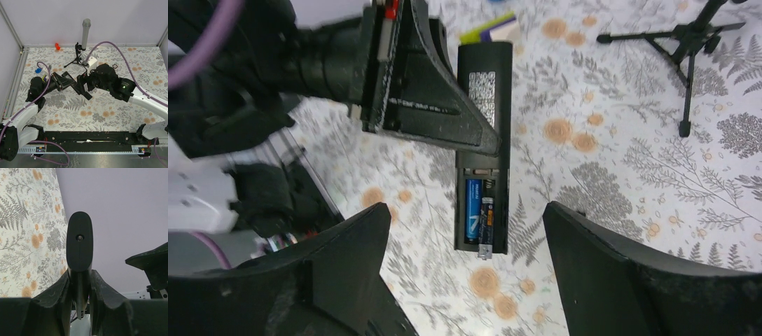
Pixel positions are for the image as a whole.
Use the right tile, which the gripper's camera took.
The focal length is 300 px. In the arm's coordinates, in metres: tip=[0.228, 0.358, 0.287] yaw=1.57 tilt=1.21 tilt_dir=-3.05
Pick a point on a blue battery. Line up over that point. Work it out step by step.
Blue battery: pixel (473, 208)
Spot straight below the gripper: (491, 227)
Error right in the picture ≈ -0.011 m
Error up in the picture ≈ 0.013 m
Picture right, in the arm's axes = (cos(yaw), sin(yaw)) = (cos(1.57), sin(1.57)) = (0.001, 1.000)
Picture up, in the arm's axes = (-sin(yaw), cos(yaw)) = (-1.000, 0.001)
Move = error right × picture right + error up × picture up = -0.011 × (0.001, 1.000) + 0.013 × (-1.000, 0.001) = (-0.013, -0.011) m
Target = tip + move = (0.228, 0.358) + (-0.013, -0.011) = (0.215, 0.347) m
Length of the move = √((-0.013)² + (-0.011)²) = 0.017 m
Lined up before moving (within 0.02 m)? 0.017 < 0.02, so yes
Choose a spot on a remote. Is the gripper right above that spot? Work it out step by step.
Remote: pixel (483, 91)
Spot straight below the gripper: (491, 227)
Error right in the picture ≈ 0.003 m
Error up in the picture ≈ 0.089 m
Picture right, in the arm's axes = (cos(yaw), sin(yaw)) = (cos(1.57), sin(1.57)) = (0.001, 1.000)
Picture up, in the arm's axes = (-sin(yaw), cos(yaw)) = (-1.000, 0.001)
Move = error right × picture right + error up × picture up = 0.003 × (0.001, 1.000) + 0.089 × (-1.000, 0.001) = (-0.089, 0.003) m
Target = tip + move = (0.228, 0.358) + (-0.089, 0.003) = (0.139, 0.361) m
Length of the move = √((-0.089)² + 0.003²) = 0.089 m
Lined up (within 0.02 m)? 0.089 ≥ 0.02, so no
